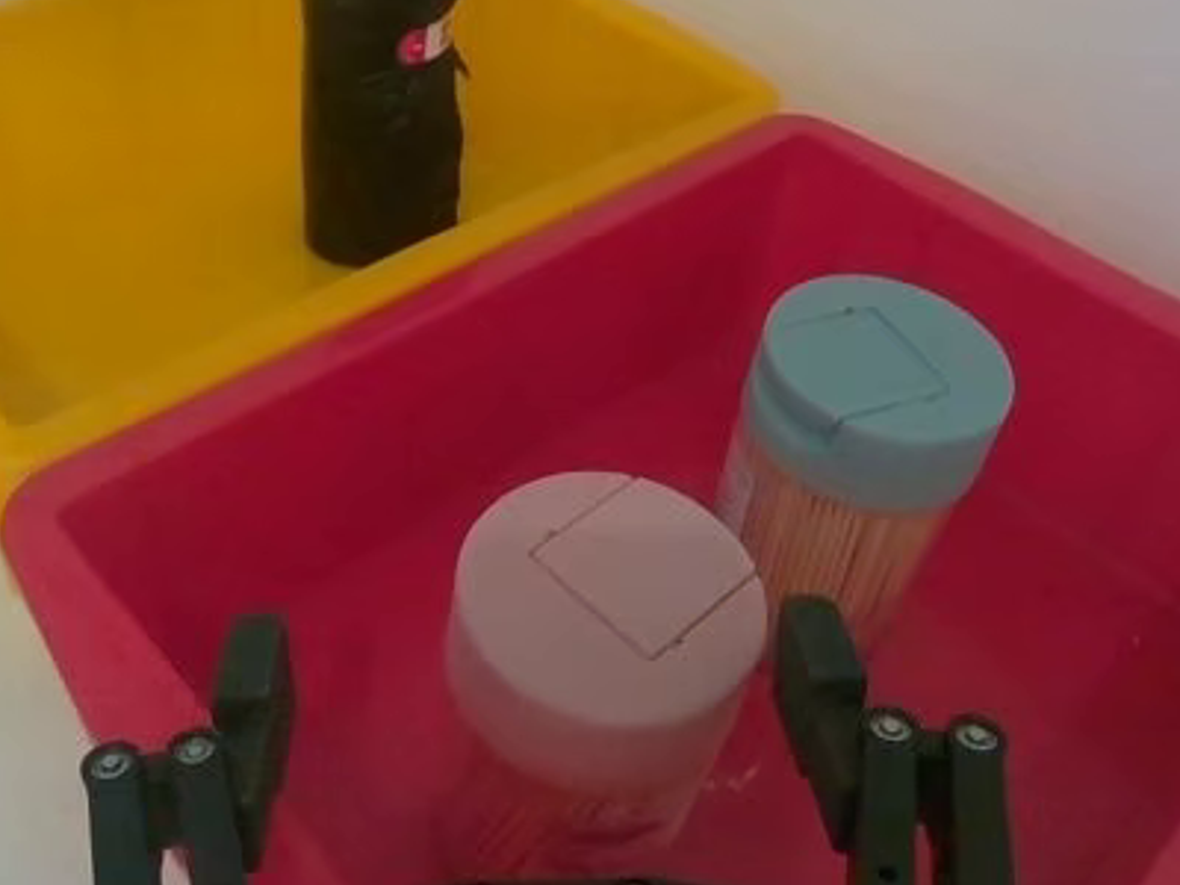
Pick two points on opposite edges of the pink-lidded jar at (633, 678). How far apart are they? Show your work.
Actual size ≈ 4.5 cm
Edge pixels: (445, 672), (746, 682)
Size in pixels = √((746 - 445)² + (682 - 672)²) = 301 px
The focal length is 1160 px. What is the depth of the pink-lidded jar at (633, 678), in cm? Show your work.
Depth = focal length × actual size / size in pixels = 1160 × 4.5 / 301 = 17.3 cm
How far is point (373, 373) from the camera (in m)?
0.235
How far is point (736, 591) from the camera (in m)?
0.177
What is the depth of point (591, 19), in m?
0.352
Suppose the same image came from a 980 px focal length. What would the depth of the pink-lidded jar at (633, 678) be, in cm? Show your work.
Depth = focal length × actual size / size in pixels = 980 × 4.5 / 301 = 14.7 cm
